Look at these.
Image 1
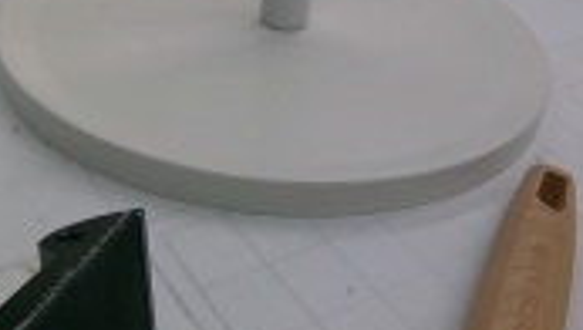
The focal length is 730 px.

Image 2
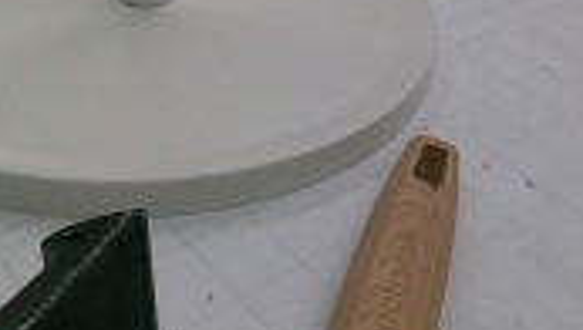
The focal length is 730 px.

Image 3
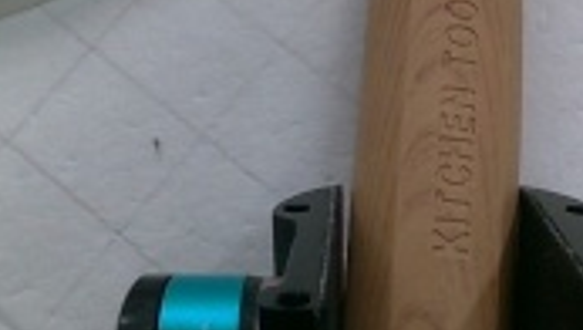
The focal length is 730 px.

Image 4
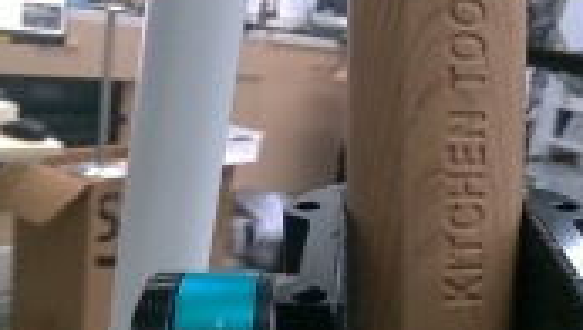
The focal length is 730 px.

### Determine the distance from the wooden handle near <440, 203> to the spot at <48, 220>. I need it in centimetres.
Roughly 166.0cm.

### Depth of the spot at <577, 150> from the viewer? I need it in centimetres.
Roughly 527.2cm.

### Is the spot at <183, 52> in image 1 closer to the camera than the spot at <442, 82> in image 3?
Nope.

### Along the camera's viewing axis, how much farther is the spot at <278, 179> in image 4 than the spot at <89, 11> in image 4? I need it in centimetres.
Roughly 68.9cm.

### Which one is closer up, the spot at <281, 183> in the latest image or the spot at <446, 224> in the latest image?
The spot at <446, 224> in the latest image.

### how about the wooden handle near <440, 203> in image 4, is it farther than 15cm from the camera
Nope.

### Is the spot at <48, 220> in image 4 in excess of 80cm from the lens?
Yep.

